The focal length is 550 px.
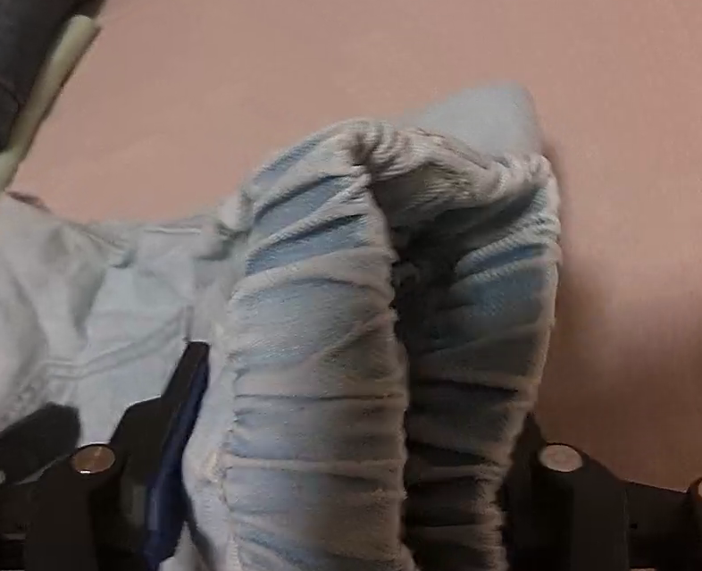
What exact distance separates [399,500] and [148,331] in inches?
4.67

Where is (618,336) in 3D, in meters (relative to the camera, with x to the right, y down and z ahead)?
(0.062, 0.013, 0.119)

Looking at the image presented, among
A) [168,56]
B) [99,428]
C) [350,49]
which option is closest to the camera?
[99,428]

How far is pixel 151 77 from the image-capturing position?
29.2 cm

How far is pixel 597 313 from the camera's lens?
0.124 meters

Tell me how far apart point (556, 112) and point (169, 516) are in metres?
0.148

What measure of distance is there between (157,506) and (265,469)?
0.018m

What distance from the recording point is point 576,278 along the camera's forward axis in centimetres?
13.1

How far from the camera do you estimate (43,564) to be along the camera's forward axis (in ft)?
0.190

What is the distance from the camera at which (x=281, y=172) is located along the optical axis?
0.275ft

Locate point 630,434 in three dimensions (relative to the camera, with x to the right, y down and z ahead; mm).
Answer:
(61, 34, 108)

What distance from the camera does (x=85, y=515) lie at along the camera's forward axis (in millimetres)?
68

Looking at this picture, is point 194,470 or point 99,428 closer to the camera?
point 194,470

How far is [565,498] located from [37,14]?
430mm

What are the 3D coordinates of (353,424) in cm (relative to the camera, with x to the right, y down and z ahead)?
(0.0, 2.0, 7.6)

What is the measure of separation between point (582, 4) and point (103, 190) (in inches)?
9.20

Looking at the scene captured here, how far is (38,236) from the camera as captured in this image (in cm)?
19.5

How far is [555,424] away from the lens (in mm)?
117

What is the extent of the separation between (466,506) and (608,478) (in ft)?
0.074

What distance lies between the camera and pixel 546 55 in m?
0.165

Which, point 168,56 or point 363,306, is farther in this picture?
point 168,56

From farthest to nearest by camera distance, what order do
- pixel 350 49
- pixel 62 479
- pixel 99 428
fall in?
1. pixel 350 49
2. pixel 99 428
3. pixel 62 479

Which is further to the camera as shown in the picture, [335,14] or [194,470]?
[335,14]
